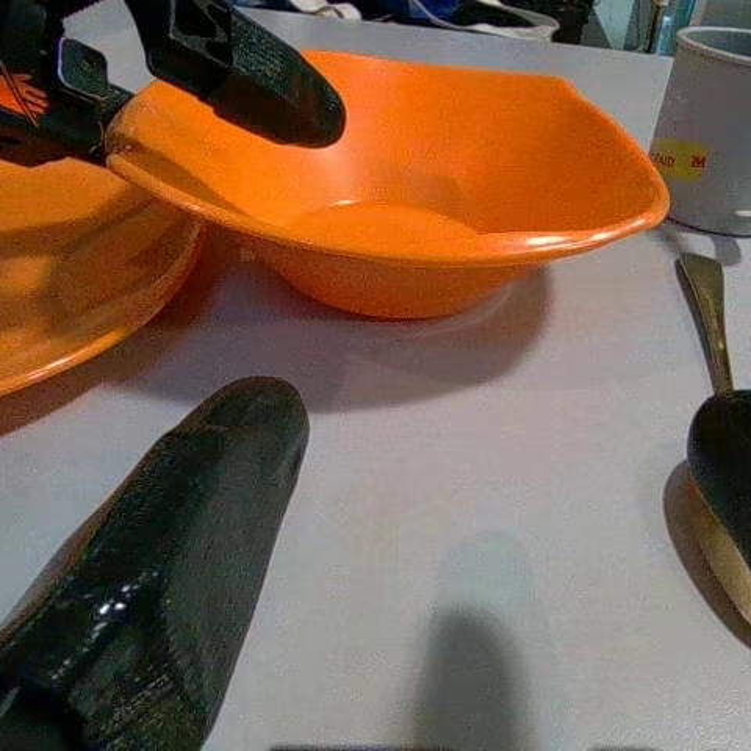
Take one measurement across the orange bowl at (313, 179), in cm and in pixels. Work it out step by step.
Physical size ≈ 14.9 cm
Endpoints: (109, 157), (662, 218)
Size in the image = √((662 − 109)² + (218 − 157)²) = 556 px
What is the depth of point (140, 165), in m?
0.17
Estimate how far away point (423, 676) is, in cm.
12.4
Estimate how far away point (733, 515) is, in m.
0.09
